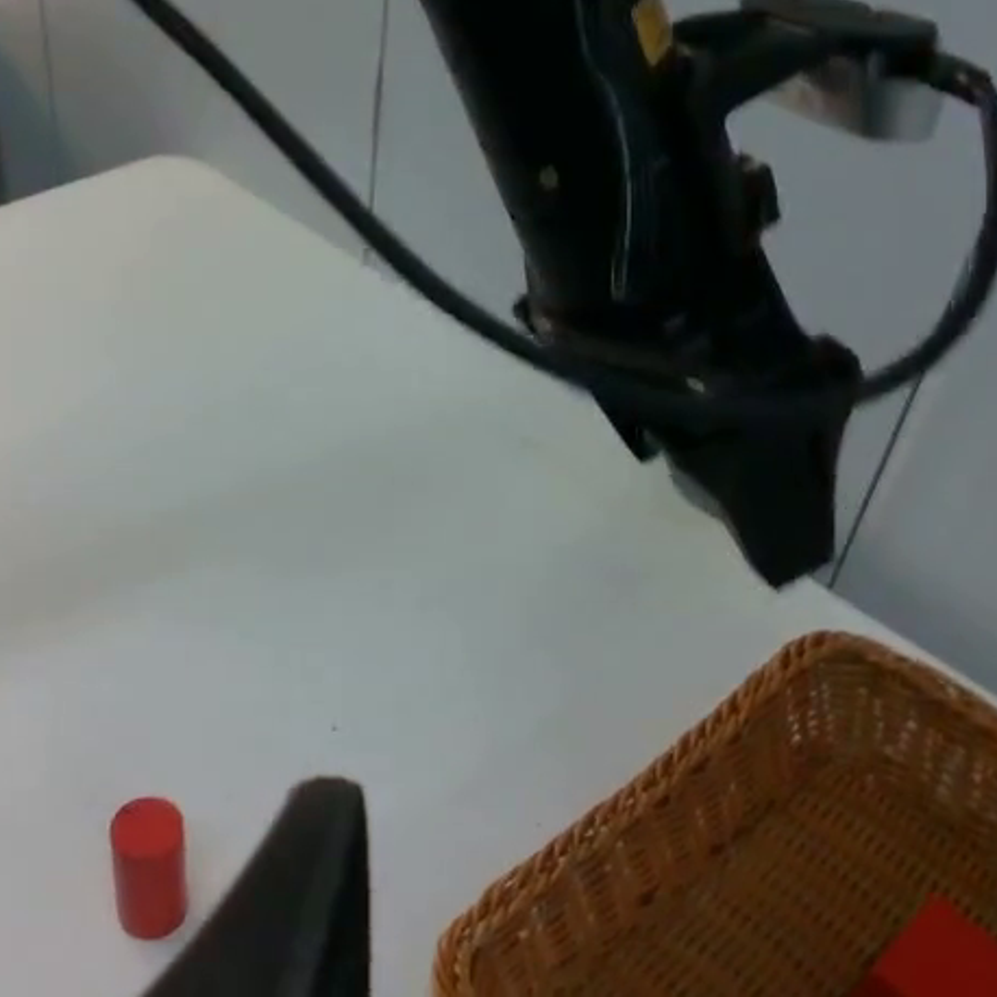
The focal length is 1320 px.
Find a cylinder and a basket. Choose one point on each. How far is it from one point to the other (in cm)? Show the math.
Cylinder: pixel (146, 867), depth ~ 51.7 cm
Basket: pixel (691, 823), depth ~ 58.1 cm
Offset in the image plane ~ 22.4 cm
Depth offset = 58.1 - 51.7 = 6.4 cm
Total distance = sqrt(offset in the image plane**2 + depth offset**2) = sqrt(22.4**2 + 6.4**2) = 23.3 cm
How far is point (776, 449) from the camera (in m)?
0.362
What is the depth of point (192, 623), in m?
0.687
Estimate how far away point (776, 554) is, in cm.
38.7
